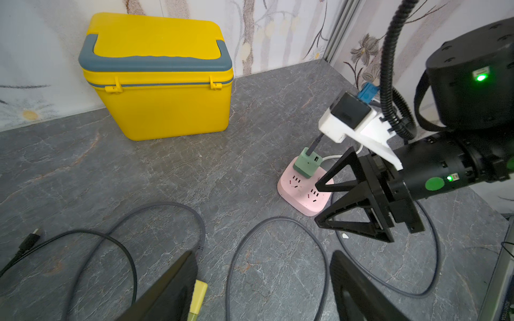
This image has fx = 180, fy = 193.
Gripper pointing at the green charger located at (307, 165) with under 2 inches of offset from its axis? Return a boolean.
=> False
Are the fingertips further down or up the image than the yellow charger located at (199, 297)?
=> Up
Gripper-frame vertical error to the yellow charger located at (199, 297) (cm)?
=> Down: 16.8 centimetres
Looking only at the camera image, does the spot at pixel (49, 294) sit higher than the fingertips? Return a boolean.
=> False
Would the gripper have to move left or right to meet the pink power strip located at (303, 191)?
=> Right
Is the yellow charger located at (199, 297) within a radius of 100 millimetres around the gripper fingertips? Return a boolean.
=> False
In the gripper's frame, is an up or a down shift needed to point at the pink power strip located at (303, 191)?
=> Down
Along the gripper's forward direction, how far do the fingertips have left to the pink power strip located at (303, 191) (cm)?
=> About 21.8 centimetres
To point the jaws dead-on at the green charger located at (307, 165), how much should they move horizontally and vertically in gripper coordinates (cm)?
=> Right: 8.6 centimetres, then down: 7.3 centimetres
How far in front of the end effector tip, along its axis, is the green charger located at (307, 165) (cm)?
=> About 23.0 centimetres
